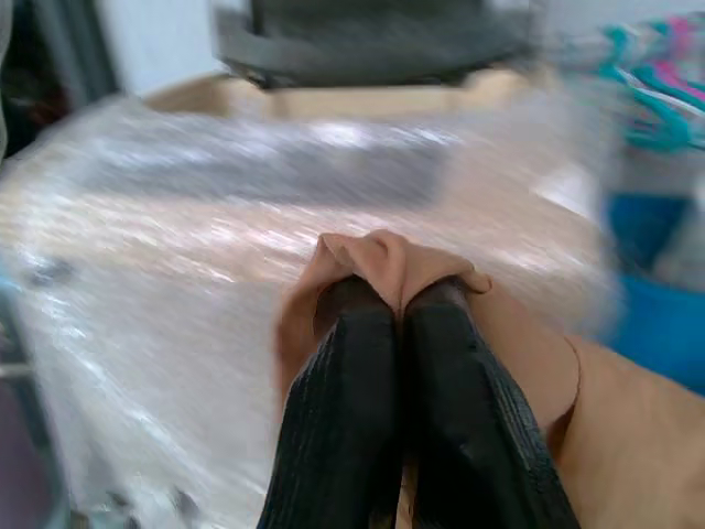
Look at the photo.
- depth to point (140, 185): 12.4 inches.
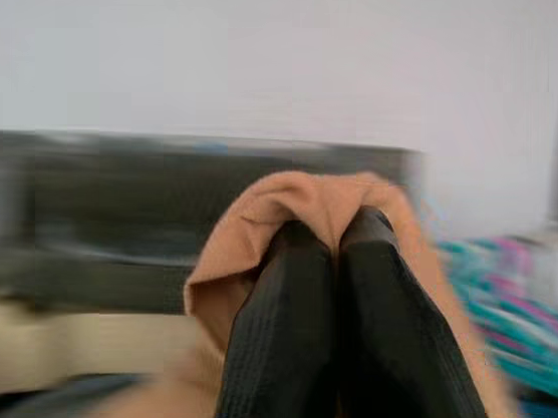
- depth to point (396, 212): 3.9 inches.
